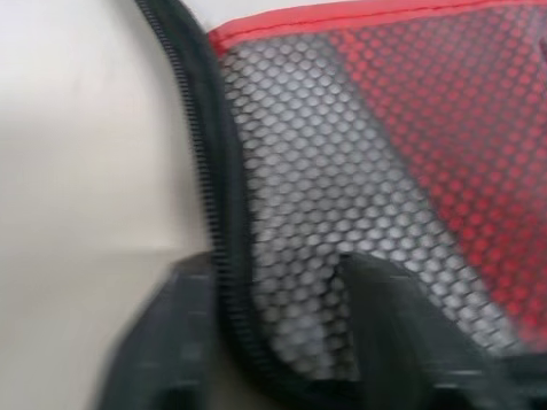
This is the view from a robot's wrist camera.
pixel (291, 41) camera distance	0.13 m
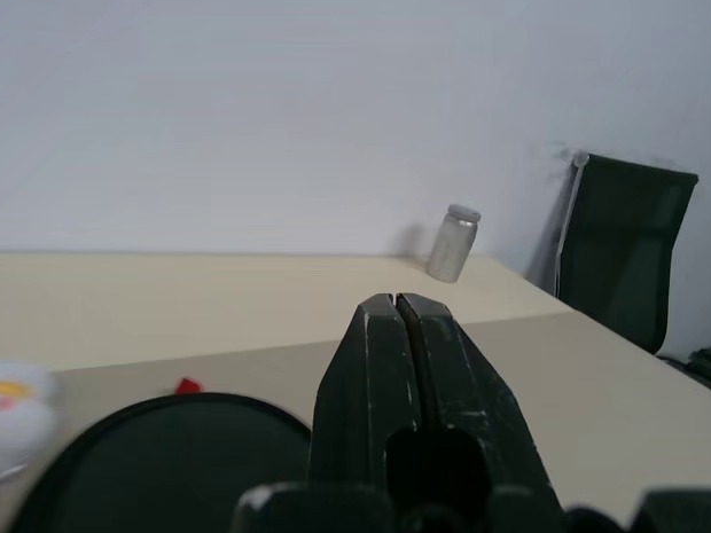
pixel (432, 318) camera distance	0.08 m
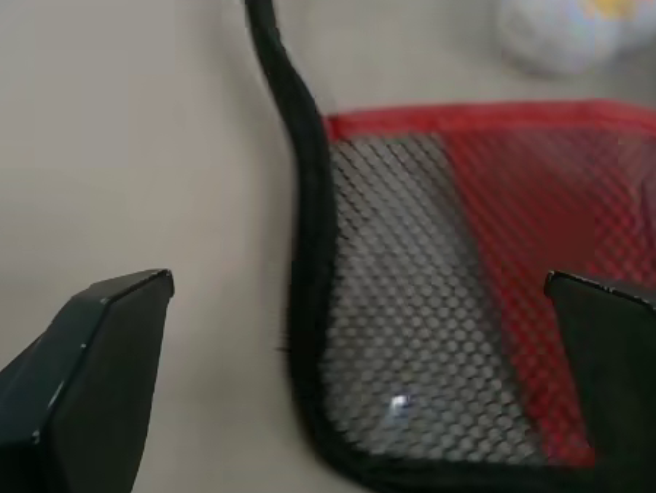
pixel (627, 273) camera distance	0.18 m
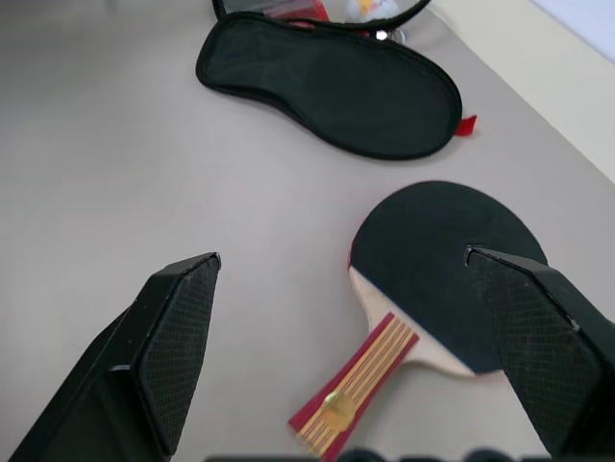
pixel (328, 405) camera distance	0.21 m
